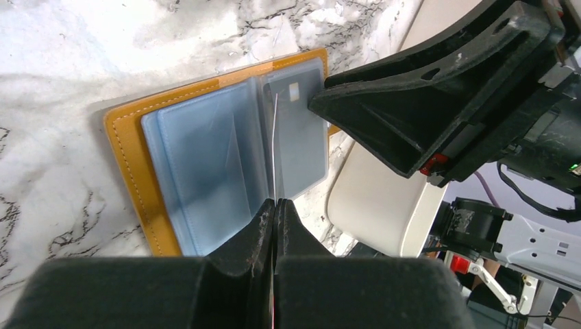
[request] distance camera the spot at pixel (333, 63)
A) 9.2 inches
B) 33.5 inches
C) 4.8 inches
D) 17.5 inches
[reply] A)
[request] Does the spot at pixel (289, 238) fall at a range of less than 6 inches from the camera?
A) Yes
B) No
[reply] A)
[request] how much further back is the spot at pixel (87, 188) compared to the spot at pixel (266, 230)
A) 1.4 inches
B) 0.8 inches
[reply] B)
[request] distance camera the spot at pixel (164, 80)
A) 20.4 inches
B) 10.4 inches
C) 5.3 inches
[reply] C)
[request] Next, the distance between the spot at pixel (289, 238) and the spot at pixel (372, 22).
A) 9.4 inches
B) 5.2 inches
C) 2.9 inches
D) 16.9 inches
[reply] A)
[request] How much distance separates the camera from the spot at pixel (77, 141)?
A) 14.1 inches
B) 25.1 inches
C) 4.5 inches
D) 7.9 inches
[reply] C)
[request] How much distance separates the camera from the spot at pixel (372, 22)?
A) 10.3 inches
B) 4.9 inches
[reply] A)
